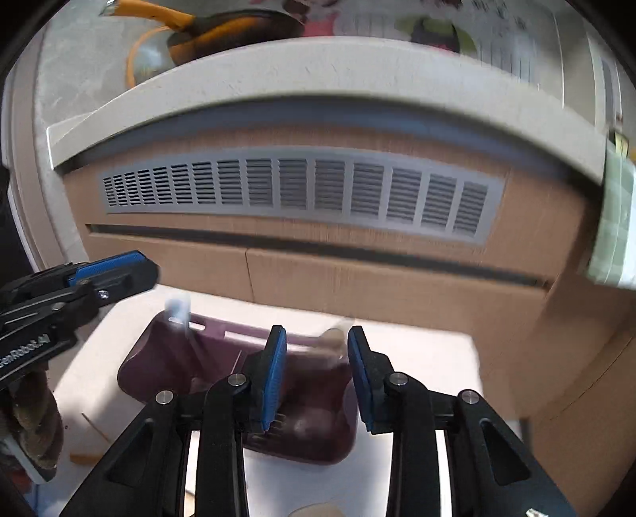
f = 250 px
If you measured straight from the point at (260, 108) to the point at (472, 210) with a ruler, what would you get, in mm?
241

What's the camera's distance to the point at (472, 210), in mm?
213

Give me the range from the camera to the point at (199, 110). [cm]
20.3

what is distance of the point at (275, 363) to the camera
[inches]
3.5

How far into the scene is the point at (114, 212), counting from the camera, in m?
0.317

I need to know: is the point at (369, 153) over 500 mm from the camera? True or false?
False

